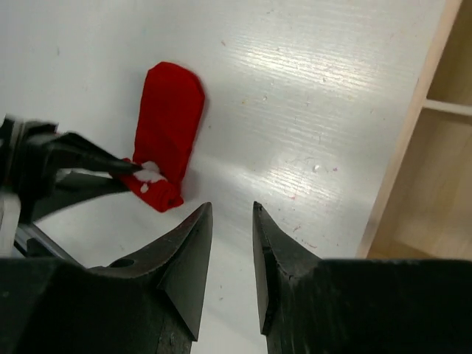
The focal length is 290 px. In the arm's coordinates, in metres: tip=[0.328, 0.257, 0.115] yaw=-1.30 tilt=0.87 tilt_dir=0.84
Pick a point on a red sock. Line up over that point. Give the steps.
Red sock: at (172, 99)
Where the gripper would land: (305, 180)
Offset right in the picture ≈ -0.134 m
Offset up in the picture ≈ 0.068 m
Picture right, in the arm's axes = (cos(yaw), sin(yaw)) = (cos(-1.30), sin(-1.30)) = (0.267, -0.964)
Picture up, in the arm's axes = (-sin(yaw), cos(yaw)) = (0.964, 0.267)
Move = offset right × picture right + offset up × picture up = -0.134 × (0.267, -0.964) + 0.068 × (0.964, 0.267) = (0.030, 0.147) m
Target = tip + move = (0.328, 0.257) + (0.030, 0.147) = (0.358, 0.404) m
Distance to move = √(0.030² + 0.147²) = 0.150 m
Lined up before the move (within 0.02 m)? 0.150 ≥ 0.02, so no
